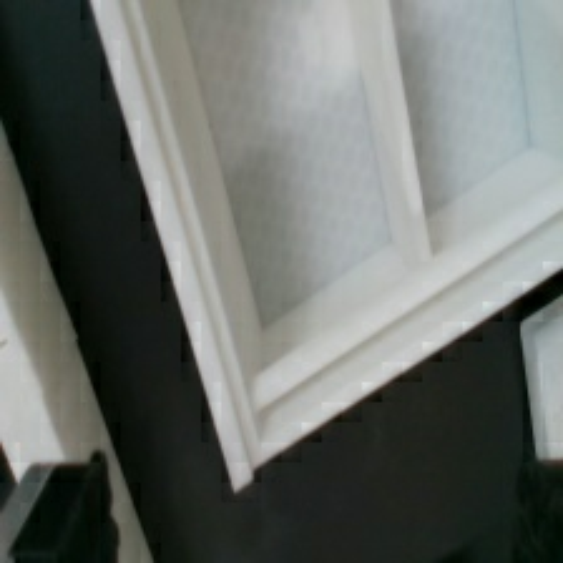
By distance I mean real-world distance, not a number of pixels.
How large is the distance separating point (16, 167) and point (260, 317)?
0.106m

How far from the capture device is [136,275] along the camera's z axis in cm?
17.3

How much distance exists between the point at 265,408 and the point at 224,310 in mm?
24

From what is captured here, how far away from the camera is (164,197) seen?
10.8cm

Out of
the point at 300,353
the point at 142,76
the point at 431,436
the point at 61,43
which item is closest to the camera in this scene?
the point at 142,76

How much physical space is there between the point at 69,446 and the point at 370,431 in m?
0.132

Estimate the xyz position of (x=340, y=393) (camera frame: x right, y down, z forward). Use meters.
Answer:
(0.017, 0.020, 0.123)

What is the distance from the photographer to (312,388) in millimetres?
127

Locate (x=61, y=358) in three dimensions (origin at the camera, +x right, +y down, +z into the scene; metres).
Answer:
(-0.093, 0.019, 0.166)

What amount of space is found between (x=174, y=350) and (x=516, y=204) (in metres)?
0.138

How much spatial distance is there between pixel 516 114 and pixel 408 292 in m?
0.082

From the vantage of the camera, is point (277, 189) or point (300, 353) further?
point (277, 189)

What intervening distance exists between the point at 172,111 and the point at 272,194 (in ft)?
0.203

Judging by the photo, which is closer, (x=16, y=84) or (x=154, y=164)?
(x=154, y=164)

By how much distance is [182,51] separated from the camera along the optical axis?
0.150 m

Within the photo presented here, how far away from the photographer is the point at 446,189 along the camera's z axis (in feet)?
0.559

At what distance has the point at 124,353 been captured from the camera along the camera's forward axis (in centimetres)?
17.9

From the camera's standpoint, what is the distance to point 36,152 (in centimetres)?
16.2

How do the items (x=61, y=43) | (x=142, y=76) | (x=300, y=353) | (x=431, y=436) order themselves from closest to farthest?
(x=142, y=76), (x=300, y=353), (x=61, y=43), (x=431, y=436)

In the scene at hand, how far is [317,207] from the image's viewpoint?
0.169 m

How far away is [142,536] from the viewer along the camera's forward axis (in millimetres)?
195

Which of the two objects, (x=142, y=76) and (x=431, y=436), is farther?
(x=431, y=436)

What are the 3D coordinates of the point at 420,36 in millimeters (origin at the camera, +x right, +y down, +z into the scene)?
(54, -54, 159)
